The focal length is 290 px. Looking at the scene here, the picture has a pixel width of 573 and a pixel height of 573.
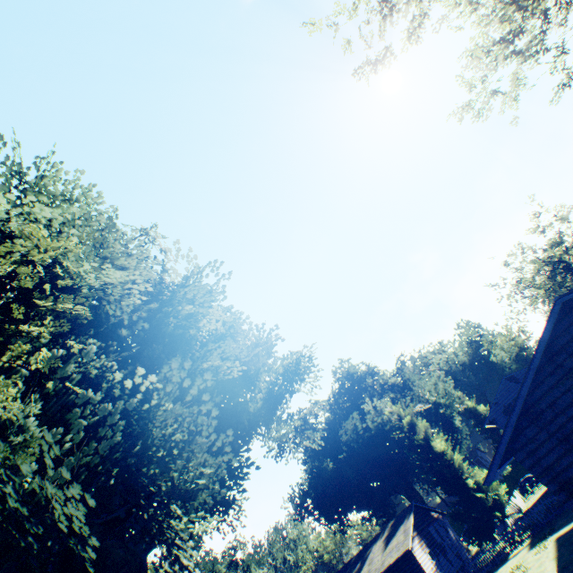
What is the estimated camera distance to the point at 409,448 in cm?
3306

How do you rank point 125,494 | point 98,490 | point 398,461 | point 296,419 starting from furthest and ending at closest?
point 398,461 → point 296,419 → point 125,494 → point 98,490

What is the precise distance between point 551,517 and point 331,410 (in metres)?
29.0

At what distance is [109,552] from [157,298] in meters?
17.9

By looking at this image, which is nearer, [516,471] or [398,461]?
[398,461]

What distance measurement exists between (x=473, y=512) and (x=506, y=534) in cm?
498

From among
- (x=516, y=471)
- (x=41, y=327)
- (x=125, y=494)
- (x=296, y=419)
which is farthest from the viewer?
(x=516, y=471)

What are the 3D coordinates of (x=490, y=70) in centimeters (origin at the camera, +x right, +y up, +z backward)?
(1229, 1304, -1728)

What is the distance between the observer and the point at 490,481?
9.48m

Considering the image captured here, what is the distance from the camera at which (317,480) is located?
38594 millimetres

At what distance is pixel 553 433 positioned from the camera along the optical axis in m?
9.27

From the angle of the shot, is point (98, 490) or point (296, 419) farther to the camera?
point (296, 419)

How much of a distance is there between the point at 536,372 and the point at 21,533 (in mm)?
20747

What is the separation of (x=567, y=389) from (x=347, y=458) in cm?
3609

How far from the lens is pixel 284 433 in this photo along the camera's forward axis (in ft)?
106

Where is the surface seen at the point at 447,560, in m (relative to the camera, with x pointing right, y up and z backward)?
(14.23, -24.30, -25.38)

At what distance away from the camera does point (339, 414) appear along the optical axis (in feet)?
152

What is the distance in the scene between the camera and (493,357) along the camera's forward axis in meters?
76.6

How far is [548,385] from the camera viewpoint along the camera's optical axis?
973cm

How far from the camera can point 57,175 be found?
20.5 m

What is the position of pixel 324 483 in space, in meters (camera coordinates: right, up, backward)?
(5.00, -25.81, -37.62)

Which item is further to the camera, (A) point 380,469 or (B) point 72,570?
(A) point 380,469

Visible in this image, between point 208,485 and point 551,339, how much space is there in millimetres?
21943
